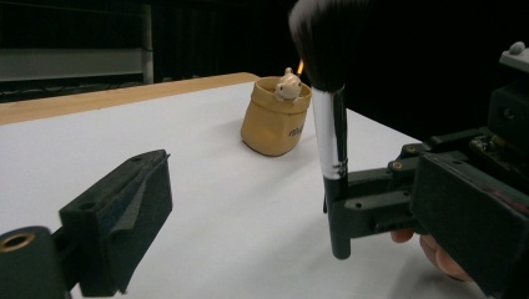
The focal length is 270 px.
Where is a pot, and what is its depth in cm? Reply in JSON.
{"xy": [277, 116], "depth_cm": 31.1}
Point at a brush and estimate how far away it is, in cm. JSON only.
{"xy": [328, 112], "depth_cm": 10.7}
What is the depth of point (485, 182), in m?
0.071
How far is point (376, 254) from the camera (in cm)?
24.1
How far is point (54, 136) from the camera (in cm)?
29.0
